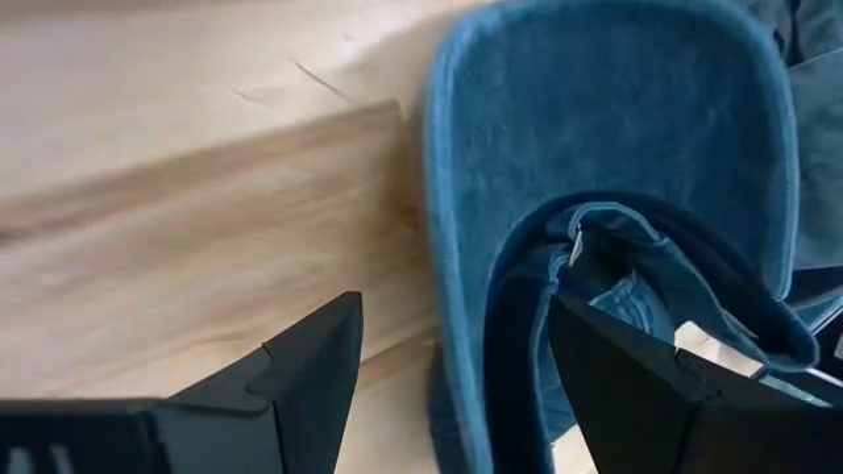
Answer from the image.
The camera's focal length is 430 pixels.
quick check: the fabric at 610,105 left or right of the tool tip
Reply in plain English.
Should be right.
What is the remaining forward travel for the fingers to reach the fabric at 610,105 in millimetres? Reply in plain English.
Still 82 millimetres.
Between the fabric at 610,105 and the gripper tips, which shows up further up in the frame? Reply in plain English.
In the frame, the fabric at 610,105 appears further up.
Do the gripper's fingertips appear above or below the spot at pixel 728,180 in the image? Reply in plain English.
In the image, the gripper's fingertips are below the spot at pixel 728,180.
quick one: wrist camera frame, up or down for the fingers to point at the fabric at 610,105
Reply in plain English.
Nudge it up.
